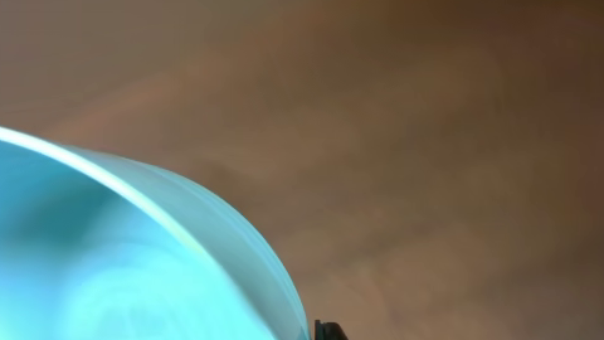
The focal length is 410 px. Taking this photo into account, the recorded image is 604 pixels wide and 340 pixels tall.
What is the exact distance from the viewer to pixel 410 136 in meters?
0.37

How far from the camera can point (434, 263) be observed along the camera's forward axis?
32.2 cm

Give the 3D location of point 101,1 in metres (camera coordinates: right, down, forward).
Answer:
(-0.194, -0.163, 0.410)

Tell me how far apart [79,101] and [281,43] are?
0.765 ft

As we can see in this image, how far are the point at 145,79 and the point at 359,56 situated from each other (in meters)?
0.24

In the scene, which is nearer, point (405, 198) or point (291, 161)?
point (405, 198)

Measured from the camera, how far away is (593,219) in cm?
30.1

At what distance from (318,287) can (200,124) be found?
0.22 meters

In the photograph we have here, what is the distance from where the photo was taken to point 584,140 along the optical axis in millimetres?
327

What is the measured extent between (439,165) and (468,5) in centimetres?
18.1

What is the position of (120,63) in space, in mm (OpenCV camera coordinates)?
(-192, -112, 444)

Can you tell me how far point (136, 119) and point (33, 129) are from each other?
4.50 inches

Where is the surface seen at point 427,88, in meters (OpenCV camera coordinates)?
(0.120, -0.077, 0.389)

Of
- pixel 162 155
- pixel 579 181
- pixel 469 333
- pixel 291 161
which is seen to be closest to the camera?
pixel 469 333

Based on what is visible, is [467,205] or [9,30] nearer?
[467,205]

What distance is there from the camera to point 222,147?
431mm

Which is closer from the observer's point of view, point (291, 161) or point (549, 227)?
point (549, 227)

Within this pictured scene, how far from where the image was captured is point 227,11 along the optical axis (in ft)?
1.43

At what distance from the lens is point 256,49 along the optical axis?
1.551 ft

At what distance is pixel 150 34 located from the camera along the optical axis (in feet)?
1.41

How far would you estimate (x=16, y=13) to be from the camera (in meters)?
0.41

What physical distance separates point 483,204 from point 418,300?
0.10 m

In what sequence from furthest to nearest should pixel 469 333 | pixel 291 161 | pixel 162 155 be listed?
1. pixel 162 155
2. pixel 291 161
3. pixel 469 333
